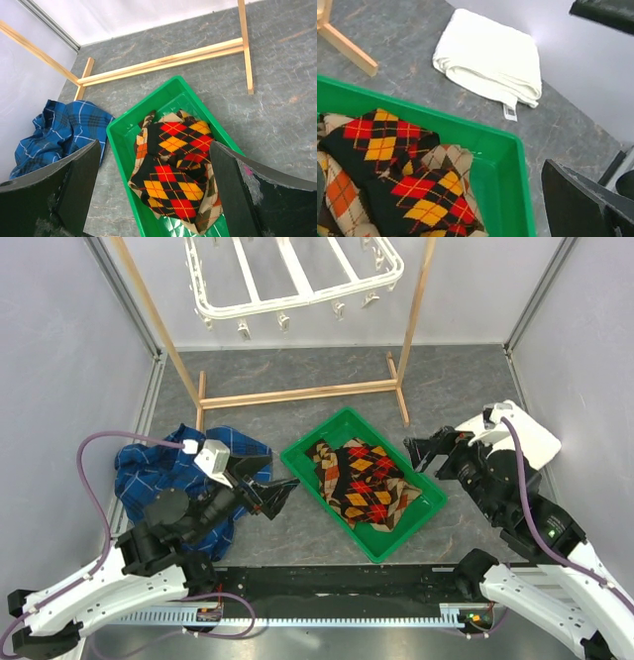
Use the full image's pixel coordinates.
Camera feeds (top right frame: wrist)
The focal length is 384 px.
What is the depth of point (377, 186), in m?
0.416
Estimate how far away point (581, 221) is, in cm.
10.8
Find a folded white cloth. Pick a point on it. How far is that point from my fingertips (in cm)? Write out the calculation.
Where the fingertips would meet: pixel (432, 172), depth ≈ 14.9 cm
Folded white cloth: pixel (489, 64), depth ≈ 71.7 cm
Ahead = object depth - fingertip depth = 71.7 - 14.9 = 56.8 cm
Right of the fingertips ≈ 10.2 cm
Down from the fingertips ≈ -13.0 cm
Total distance = √(ahead² + right² + down²) = √(56.8² + 10.2² + (-13.0)²) = 59.2 cm
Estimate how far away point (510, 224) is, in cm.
50.8
